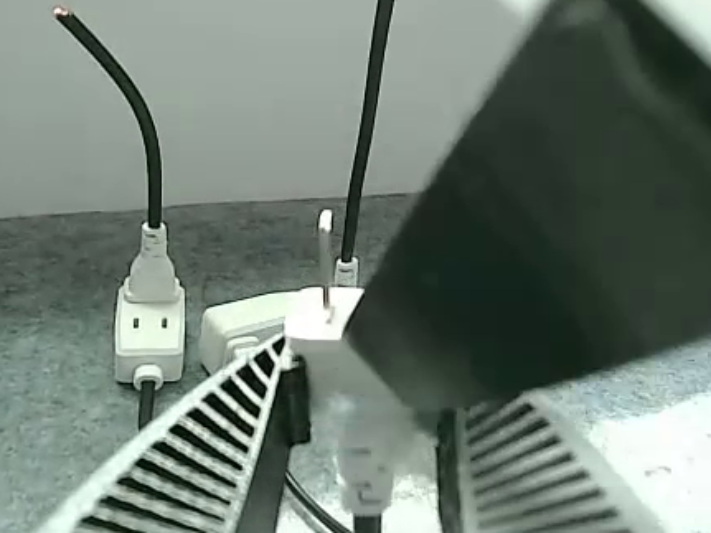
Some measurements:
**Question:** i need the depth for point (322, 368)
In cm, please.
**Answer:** roughly 11.9 centimeters

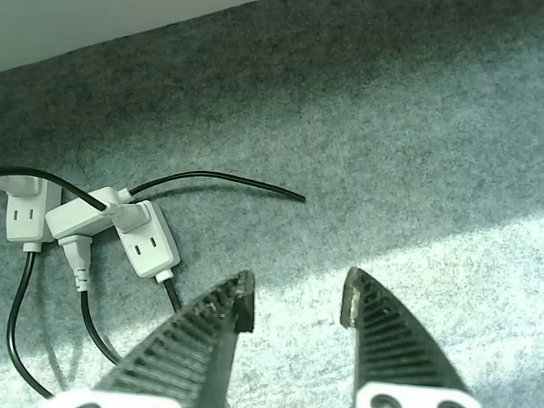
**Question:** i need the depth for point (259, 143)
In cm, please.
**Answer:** roughly 29.4 centimeters

